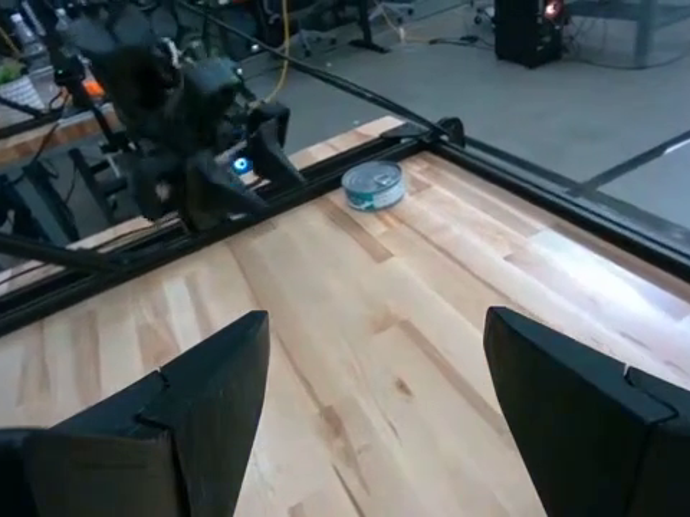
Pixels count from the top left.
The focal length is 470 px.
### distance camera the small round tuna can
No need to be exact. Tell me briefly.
Maybe 0.65 meters.

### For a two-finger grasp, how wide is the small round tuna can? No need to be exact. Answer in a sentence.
I'd estimate 0.08 meters.

